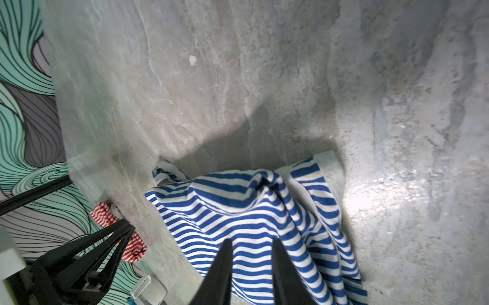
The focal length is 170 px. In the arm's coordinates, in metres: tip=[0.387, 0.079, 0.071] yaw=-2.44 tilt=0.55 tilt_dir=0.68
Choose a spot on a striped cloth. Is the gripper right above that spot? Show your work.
Striped cloth: pixel (260, 217)
Where the gripper would land: (273, 209)
Gap right in the picture: about -0.012 m
Gap up in the picture: about -0.021 m
Picture right, in the arm's axes = (cos(yaw), sin(yaw)) = (cos(-2.44), sin(-2.44)) = (-0.764, -0.645)
Picture up, in the arm's axes = (-sin(yaw), cos(yaw)) = (0.645, -0.764)
Move = gap right * picture right + gap up * picture up = -0.012 * (-0.764, -0.645) + (-0.021) * (0.645, -0.764) = (-0.004, 0.024) m
New position = tip + move = (0.387, 0.079) + (-0.004, 0.024) = (0.383, 0.103) m
Distance to move = sqrt((-0.004)^2 + 0.024^2) = 0.024 m
Lined up (within 0.02 m)? 0.024 >= 0.02, so no
